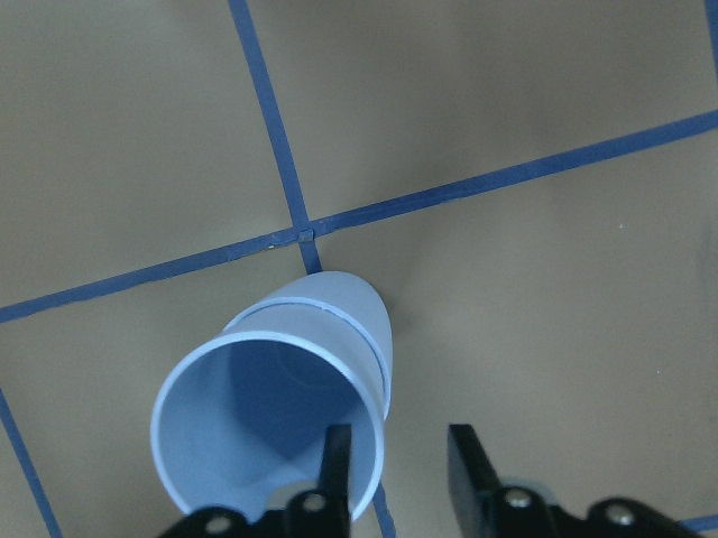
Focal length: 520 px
[INFO] the spot at pixel x=472, y=30 distance from viewpoint: 27.8 cm
[INFO] camera proximity the spot at pixel x=128, y=297 vs the spot at pixel x=595, y=136: The spot at pixel x=595, y=136
[INFO] the spot at pixel x=320, y=323 to the spot at pixel x=174, y=220 dist: 16.5 cm
